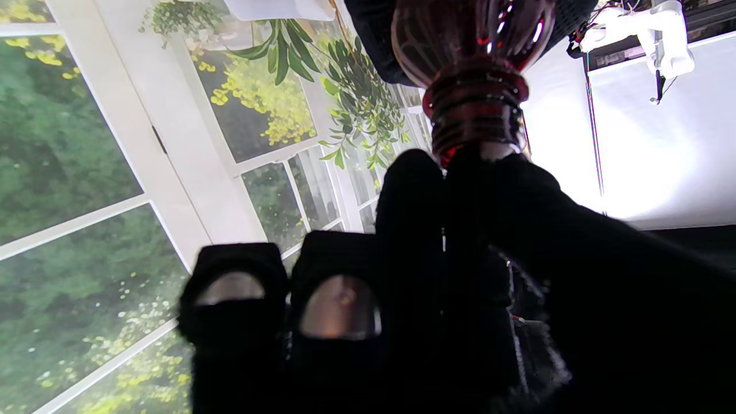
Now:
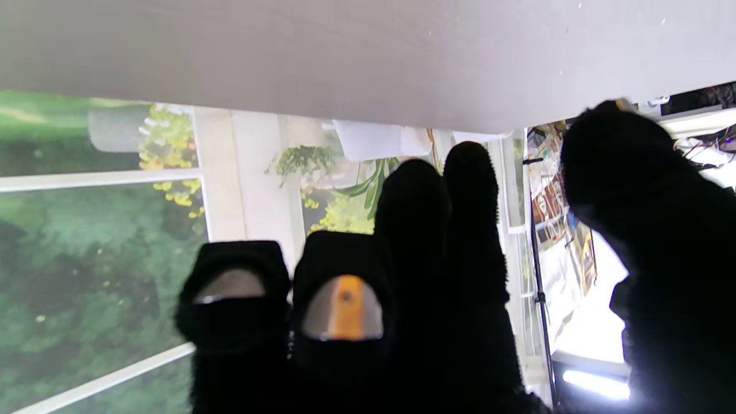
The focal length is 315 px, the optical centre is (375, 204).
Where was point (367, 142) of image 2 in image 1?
[257, 3]
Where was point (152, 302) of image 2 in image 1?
[53, 166]
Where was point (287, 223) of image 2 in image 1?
[186, 90]
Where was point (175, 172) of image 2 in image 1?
[28, 27]
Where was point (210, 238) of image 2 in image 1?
[98, 101]
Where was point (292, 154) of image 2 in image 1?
[167, 10]
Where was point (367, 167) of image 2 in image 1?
[261, 27]
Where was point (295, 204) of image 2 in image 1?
[188, 68]
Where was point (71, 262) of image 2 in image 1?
out of view
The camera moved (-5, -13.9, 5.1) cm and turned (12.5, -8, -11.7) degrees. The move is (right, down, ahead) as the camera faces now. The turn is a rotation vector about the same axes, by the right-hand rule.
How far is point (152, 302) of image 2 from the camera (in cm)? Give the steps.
Match in image 1: (53, 166)
Lens distortion: small
With the camera's turn undone = (53, 166) rotated by (-12.5, 8, 11.7) degrees = (143, 183)
Disparity in y = 183 − 302 = -119 px
Pixels from centre = 183 − 204 = -21 px
Depth = (focal length × move down − pixels from centre × move ahead) / disparity = (315 × (-13.9) − (-21) × 5.1) / (-119) = (-4378.5 − (-107.1)) / (-119) = -4271.4 / (-119) = 35.9 cm
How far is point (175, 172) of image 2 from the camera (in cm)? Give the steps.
Match in image 1: (28, 27)
Lens distortion: too large to triangulate
Depth ≈ 37.0 cm
